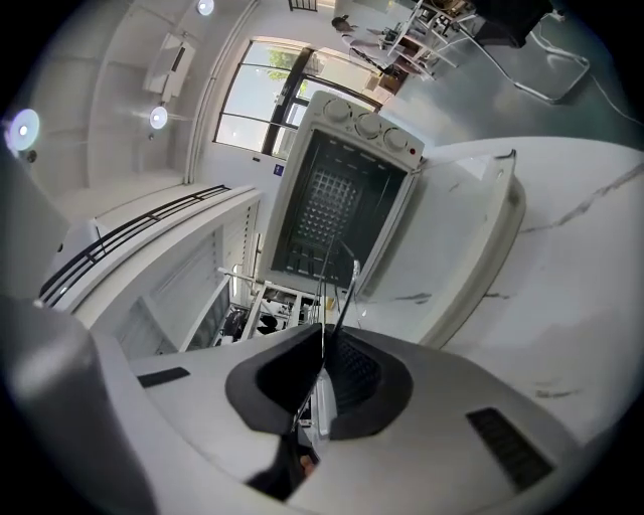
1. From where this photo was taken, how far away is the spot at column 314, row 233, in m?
about 0.361 m
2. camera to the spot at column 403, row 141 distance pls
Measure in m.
about 0.245 m
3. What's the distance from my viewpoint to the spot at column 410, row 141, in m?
about 0.253 m
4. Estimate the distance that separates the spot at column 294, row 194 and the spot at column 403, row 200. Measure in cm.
about 23.3 cm
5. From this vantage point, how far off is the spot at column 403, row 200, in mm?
about 303 mm
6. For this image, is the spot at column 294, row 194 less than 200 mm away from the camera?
no
